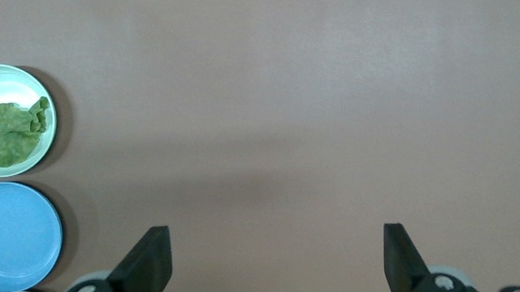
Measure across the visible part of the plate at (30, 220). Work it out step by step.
True size ≈ 16.7 cm
Edges: (31, 187), (31, 286)
Size in pixels = 286 - 187 = 99 px
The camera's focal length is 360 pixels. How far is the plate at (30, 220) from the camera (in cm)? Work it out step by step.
Depth = focal length × true size / size in pixels = 360 × 16.7 / 99 = 60.7 cm
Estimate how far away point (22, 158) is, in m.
0.607
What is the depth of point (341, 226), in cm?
63.5
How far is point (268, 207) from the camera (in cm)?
63.6
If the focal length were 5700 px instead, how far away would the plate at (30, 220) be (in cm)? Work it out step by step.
Depth = focal length × true size / size in pixels = 5700 × 16.7 / 99 = 961.5 cm
